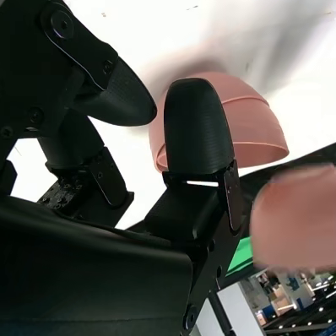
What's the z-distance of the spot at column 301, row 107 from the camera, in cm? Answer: Its depth is about 50.1 cm.
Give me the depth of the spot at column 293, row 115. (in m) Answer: Roughly 0.517 m.
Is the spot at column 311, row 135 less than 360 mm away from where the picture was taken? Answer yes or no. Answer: No.
